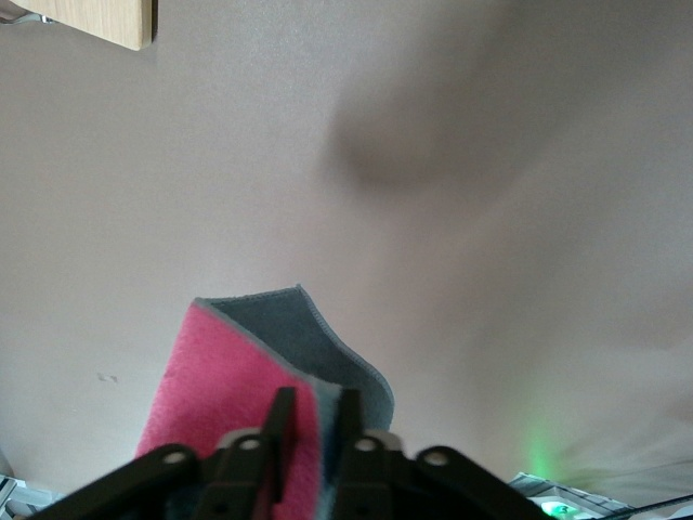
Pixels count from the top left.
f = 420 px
Query: How much distance separates the camera from point [198, 428]? I need it in inches. Digits only.
Result: 6.1
Query: Let me know the depth of the cloth at [226, 375]. I need it in inches. Digits only.
Result: 6.4
Query: Let me know whether point [459, 245] is farther from the camera than 26 in.
Result: No
Query: Checking: how far is point [628, 238] from my camera right now? I need it in inches. Digits only.
Result: 13.2
Query: For this image, determine the depth of point [145, 262]. I need it in inches. Digits only.
Result: 17.2
Query: How far does point [591, 234] lie from the point of view of this shot? I need it in inches. Digits only.
Result: 13.3
